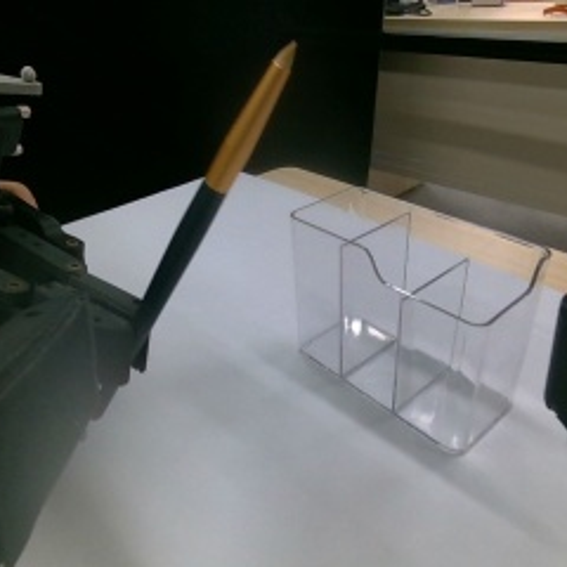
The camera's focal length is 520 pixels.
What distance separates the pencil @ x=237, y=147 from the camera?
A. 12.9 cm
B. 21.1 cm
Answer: A.
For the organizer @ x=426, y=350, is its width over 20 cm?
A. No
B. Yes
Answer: A.
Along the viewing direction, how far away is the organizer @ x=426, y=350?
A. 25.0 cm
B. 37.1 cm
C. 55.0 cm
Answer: A.
